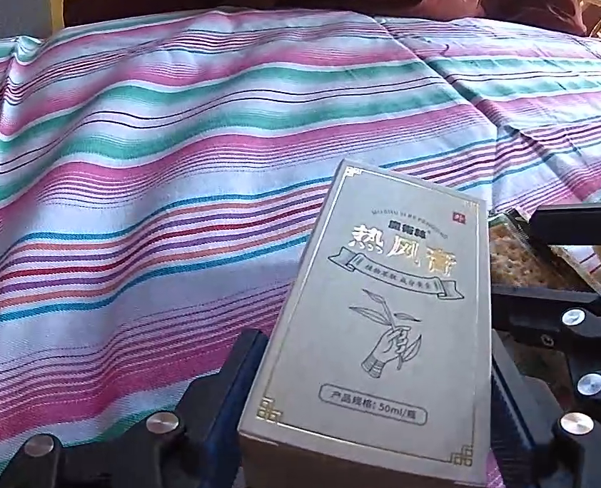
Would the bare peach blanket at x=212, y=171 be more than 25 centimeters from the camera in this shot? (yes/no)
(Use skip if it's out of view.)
skip
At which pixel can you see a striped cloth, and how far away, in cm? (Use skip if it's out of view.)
x=163, y=165, 19.7 centimeters
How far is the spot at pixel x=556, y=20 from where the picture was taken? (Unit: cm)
48.2 centimeters
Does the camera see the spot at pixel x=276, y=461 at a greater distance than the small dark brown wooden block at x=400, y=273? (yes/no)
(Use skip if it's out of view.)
skip
